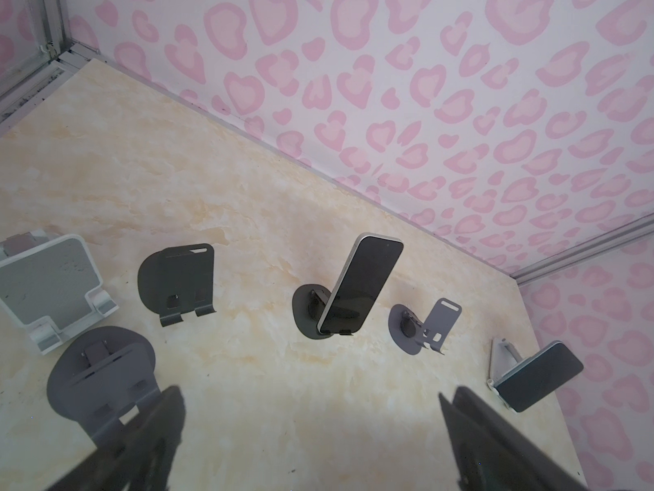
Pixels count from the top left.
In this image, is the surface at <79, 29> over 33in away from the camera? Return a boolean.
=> False
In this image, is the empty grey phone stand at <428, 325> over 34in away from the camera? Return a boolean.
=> False
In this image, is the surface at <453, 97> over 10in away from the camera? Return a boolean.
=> True
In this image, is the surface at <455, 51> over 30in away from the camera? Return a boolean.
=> False
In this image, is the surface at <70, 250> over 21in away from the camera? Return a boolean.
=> False
